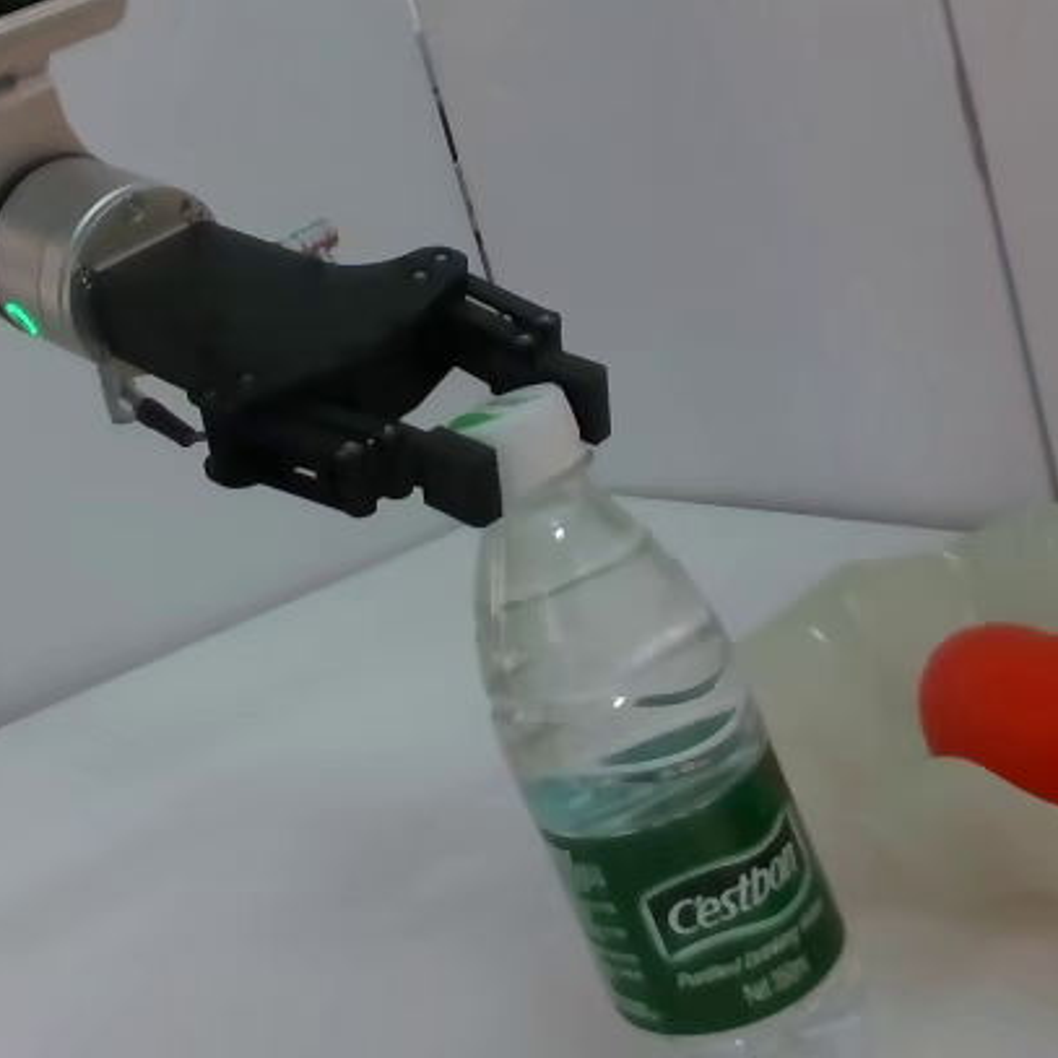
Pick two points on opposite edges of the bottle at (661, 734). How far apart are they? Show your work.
Physical size ≈ 6.3 cm
Opposite edges: (524, 792), (749, 698)
Apparent size = √((749 − 524)² + (792 − 698)²) = 244 px
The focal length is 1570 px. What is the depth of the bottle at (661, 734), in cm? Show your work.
Depth = focal length × physical size / apparent size = 1570 × 6.3 / 244 = 40.5 cm
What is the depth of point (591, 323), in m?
0.969
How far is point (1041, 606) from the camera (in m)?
0.562
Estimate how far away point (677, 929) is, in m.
0.388
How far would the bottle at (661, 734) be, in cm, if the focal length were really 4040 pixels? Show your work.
Depth = focal length × physical size / apparent size = 4040 × 6.3 / 244 = 104.3 cm
